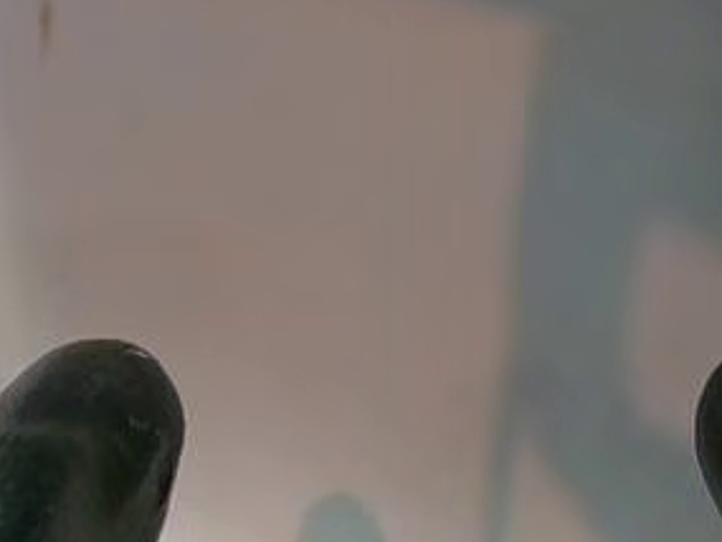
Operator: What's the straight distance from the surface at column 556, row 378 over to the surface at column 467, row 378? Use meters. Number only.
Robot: 0.014
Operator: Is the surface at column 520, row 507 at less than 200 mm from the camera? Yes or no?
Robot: Yes
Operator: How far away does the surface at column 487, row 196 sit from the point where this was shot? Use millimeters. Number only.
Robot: 153
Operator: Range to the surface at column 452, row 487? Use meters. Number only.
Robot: 0.170
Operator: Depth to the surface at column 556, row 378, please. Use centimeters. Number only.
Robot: 15.7
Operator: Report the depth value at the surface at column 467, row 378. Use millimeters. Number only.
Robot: 162
